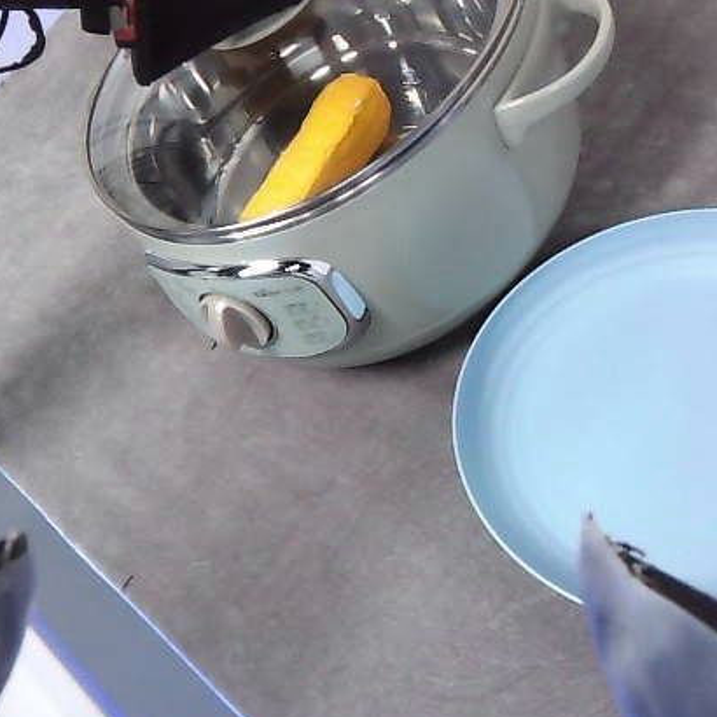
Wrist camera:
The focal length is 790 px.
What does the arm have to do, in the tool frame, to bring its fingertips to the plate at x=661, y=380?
16.2 centimeters to the right, then 5.1 centimeters down, then 23.0 centimeters forward

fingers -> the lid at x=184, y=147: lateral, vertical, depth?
7.6 centimeters to the left, then 4.4 centimeters up, then 38.0 centimeters forward

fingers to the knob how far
26.8 centimeters

